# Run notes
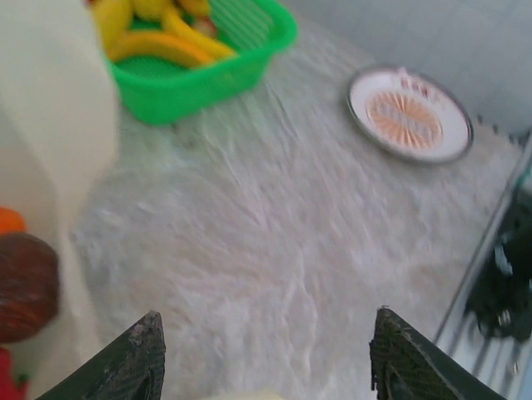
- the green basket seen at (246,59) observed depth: 440 millimeters
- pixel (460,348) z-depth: 382 millimeters
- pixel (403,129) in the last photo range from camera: 551 millimeters
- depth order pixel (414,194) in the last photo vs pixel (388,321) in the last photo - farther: pixel (414,194) in the last photo
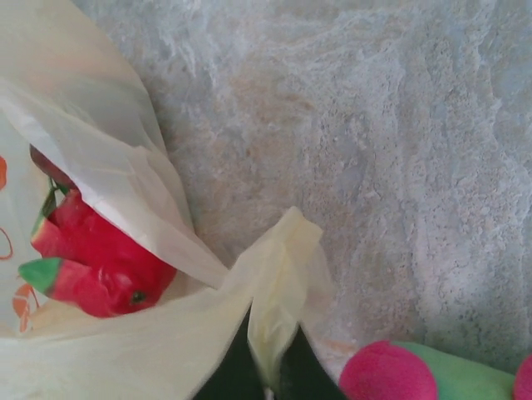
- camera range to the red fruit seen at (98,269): 207 millimeters
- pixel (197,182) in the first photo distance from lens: 435 millimeters
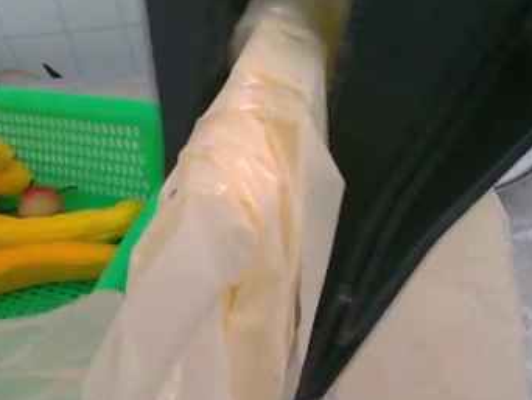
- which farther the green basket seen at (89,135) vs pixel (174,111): the green basket seen at (89,135)
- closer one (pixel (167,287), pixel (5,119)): pixel (167,287)
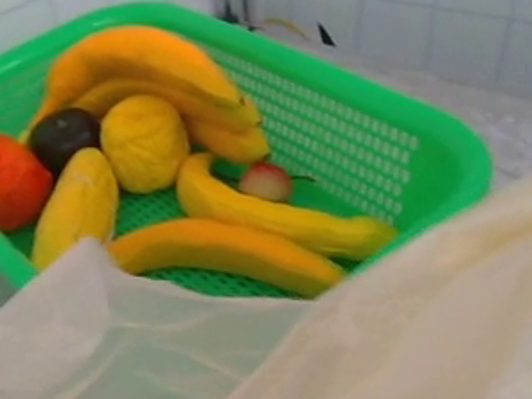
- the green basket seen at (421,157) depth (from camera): 458 millimeters
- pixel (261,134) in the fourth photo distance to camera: 522 millimeters
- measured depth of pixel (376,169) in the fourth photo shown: 488 millimeters
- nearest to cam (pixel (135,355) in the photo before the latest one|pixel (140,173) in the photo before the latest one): pixel (135,355) in the photo before the latest one
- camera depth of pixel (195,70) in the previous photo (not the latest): 80 millimeters
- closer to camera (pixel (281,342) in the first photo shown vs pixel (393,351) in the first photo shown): pixel (393,351) in the first photo shown
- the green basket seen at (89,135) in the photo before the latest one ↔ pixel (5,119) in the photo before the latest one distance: 84 millimeters
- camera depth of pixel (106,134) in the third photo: 483 millimeters
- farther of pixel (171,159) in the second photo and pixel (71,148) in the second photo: pixel (171,159) in the second photo
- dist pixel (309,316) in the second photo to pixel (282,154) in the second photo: 112 millimeters
